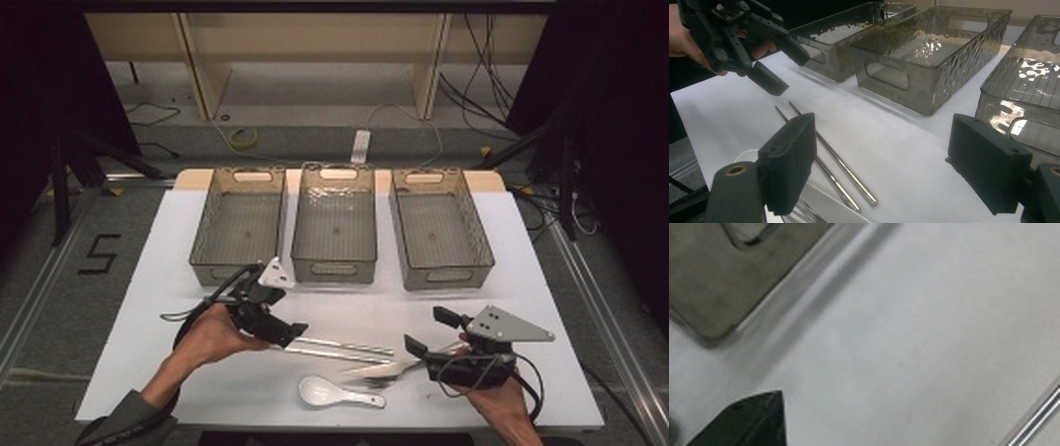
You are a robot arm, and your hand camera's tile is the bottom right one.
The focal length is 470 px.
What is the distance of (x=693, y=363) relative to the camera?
0.20 meters

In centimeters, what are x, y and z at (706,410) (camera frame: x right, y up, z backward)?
(-6.3, -3.1, -19.0)

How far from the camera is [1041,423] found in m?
0.17

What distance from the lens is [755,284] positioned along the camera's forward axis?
19.6cm

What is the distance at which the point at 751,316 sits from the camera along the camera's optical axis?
8.13 inches

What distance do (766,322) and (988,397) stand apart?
9.8 cm

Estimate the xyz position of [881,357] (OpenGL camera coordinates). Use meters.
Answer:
(0.007, -0.010, -0.191)

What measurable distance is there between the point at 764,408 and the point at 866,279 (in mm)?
126

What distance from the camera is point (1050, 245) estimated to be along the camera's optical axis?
0.672ft

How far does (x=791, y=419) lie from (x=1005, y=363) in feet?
0.29

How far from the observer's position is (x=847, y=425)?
0.592 feet

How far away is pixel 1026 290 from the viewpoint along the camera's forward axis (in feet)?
0.64

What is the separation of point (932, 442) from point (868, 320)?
2.31 inches

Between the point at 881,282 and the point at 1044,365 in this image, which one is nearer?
the point at 1044,365

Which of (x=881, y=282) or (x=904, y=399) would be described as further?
(x=881, y=282)

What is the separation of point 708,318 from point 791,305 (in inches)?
1.40

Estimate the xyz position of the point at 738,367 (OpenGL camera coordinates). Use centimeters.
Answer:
(-5.1, -1.4, -19.7)

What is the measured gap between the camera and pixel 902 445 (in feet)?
0.57

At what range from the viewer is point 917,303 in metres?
0.20

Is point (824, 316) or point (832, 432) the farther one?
point (824, 316)
